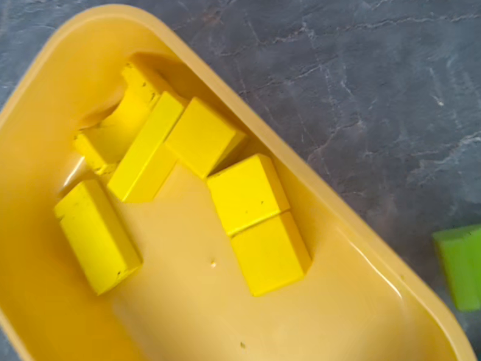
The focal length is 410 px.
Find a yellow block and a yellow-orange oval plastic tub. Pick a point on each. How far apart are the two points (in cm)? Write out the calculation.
Yellow block: pixel (89, 221), depth ~ 25.1 cm
Yellow-orange oval plastic tub: pixel (231, 347), depth ~ 23.5 cm
Offset across the image ~ 10.9 cm
Depth offset = 25.1 - 23.5 = 1.6 cm
Total distance = sqrt(offset across the image**2 + depth offset**2) = sqrt(10.9**2 + 1.6**2) = 11.0 cm
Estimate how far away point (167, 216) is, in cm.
24.9
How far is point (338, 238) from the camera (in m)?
0.21
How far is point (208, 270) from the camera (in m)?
0.24
